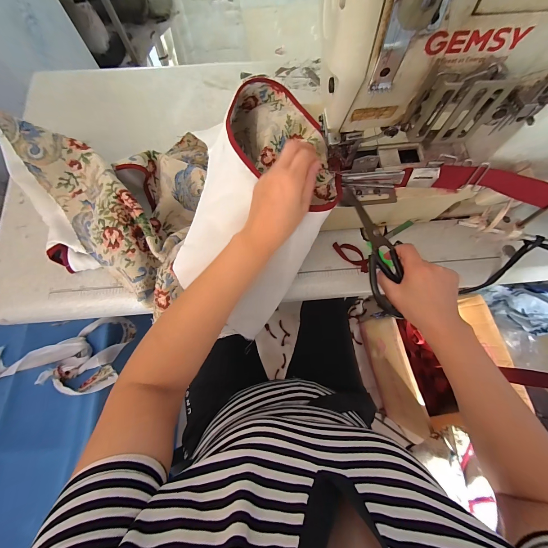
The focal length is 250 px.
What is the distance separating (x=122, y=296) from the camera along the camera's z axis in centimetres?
41.8

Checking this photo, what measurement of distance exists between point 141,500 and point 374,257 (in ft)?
1.11

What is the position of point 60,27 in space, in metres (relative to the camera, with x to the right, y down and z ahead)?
(-0.830, -0.960, 0.989)

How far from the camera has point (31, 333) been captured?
1.952 feet

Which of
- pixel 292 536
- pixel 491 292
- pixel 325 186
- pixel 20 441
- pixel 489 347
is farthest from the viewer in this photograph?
pixel 491 292

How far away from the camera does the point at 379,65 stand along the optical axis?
0.663 feet

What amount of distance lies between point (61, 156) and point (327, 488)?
20.30 inches

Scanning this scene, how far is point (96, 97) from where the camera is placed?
0.51 m

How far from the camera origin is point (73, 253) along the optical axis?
0.40 meters

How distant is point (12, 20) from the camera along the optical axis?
30.01 inches

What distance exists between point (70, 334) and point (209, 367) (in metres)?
0.37

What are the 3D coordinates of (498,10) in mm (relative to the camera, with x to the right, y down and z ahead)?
(157, -184, 177)

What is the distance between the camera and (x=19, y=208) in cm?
46.0

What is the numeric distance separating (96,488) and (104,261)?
0.963 ft

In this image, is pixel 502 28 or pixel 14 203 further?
pixel 14 203

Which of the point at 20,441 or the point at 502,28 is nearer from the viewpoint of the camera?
the point at 502,28

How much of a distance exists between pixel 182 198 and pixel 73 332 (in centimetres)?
46.8

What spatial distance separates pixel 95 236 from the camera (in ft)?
1.23

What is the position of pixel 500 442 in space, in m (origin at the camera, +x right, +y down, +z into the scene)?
(0.251, 0.186, 0.281)

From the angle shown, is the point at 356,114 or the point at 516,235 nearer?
the point at 356,114

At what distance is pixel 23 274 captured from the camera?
425 millimetres

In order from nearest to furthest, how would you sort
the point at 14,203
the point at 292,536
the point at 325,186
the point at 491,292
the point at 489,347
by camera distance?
1. the point at 292,536
2. the point at 325,186
3. the point at 14,203
4. the point at 489,347
5. the point at 491,292

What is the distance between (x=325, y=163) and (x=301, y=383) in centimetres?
37.2
